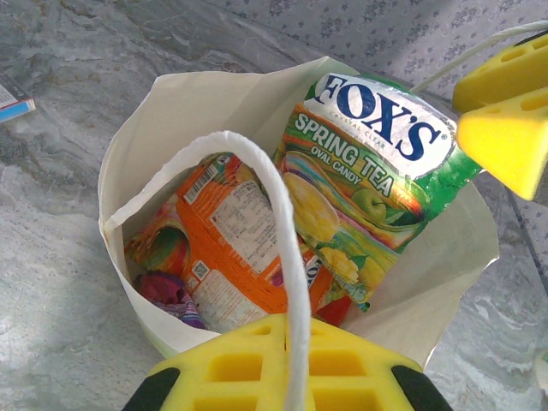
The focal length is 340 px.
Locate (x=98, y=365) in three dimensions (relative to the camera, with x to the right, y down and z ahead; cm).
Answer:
(-16.4, 14.5, 30.2)

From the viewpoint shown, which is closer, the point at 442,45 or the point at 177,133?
the point at 177,133

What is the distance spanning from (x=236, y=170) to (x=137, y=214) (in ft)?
0.303

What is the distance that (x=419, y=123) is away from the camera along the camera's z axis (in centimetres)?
17.6

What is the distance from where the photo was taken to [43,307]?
0.302 meters

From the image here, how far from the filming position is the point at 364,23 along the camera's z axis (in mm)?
662

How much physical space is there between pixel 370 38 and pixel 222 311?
0.658 metres

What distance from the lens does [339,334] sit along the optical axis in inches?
2.98

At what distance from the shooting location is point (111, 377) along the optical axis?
0.995ft

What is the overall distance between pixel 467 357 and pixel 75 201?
0.580 metres

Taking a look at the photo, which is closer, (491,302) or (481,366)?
(481,366)

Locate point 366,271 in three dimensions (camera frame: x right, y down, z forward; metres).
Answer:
(0.054, 0.041, 0.207)

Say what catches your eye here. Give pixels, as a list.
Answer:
- paper bag (142, 120)

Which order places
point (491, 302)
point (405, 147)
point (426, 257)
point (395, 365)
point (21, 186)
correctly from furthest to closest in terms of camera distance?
1. point (491, 302)
2. point (21, 186)
3. point (426, 257)
4. point (405, 147)
5. point (395, 365)

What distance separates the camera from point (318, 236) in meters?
0.213

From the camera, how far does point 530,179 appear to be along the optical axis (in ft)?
0.408

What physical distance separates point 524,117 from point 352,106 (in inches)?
3.34

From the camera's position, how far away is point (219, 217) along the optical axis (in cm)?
25.5
